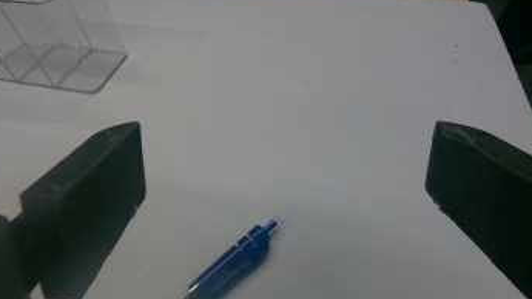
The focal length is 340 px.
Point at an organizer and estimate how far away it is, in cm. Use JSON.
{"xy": [36, 17], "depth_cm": 23.4}
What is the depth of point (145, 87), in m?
0.292
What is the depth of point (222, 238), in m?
0.196
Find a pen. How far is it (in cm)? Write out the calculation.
Position in the image: (236, 262)
Endpoints: (222, 256), (241, 276)
Size in the image = sqrt((241 - 222)^2 + (276 - 256)^2) = 28 px
Physical size ≈ 1.5 cm
Distance = focal length * physical size / size in the image = 340 * 1.5 / 28 = 18.2 cm
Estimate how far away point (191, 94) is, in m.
0.281
